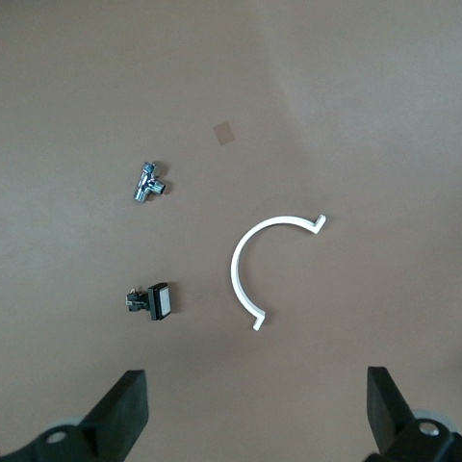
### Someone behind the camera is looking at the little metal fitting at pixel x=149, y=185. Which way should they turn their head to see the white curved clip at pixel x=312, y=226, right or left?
right

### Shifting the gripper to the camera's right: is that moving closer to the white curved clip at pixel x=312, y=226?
yes

